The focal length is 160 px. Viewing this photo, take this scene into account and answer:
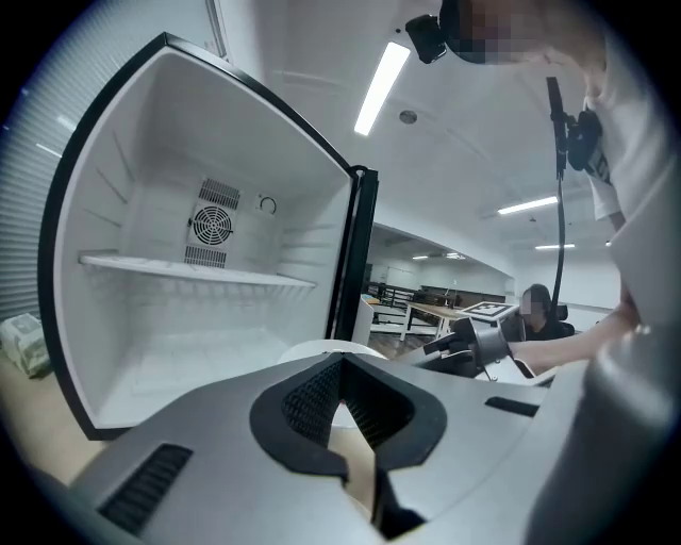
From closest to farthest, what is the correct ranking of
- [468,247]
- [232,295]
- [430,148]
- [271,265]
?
[232,295] < [271,265] < [430,148] < [468,247]

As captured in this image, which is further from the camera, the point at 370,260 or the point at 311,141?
the point at 370,260

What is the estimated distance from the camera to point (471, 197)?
2.978 m

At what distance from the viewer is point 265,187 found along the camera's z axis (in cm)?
36.1

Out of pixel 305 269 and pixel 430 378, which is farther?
pixel 305 269

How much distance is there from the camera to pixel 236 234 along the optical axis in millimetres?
334

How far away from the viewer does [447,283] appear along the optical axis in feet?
14.846

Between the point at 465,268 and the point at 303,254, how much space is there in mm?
5773

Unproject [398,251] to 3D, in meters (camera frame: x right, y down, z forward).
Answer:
(1.681, -0.710, 4.481)

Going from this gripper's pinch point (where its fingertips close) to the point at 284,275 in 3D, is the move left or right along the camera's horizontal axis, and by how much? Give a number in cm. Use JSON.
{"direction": "left", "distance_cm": 14.9}

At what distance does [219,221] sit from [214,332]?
0.829 ft

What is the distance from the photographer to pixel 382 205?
9.662 feet

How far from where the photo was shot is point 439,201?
3065 millimetres

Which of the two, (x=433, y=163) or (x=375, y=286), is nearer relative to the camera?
(x=433, y=163)

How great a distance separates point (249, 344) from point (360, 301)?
280mm

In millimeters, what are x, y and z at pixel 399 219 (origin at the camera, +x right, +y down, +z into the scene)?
(1199, -1146, 3059)

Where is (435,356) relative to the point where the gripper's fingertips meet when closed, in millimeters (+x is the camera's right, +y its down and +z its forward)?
(94, 32, 38)

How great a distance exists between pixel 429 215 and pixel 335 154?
11.895 feet

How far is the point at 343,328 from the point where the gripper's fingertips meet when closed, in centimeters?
21.3

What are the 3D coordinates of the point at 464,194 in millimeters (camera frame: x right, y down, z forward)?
(2886, -1912, 2967)

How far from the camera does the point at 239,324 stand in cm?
36.3

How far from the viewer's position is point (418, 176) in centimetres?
281.1

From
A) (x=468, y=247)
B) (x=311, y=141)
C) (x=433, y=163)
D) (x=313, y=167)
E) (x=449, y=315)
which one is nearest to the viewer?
(x=311, y=141)

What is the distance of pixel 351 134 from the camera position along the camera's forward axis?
2282mm

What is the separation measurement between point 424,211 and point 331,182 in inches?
138.27

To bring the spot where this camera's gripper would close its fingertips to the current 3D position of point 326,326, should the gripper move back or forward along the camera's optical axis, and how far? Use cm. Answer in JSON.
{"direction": "forward", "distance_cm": 20.8}

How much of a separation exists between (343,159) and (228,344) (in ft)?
1.544
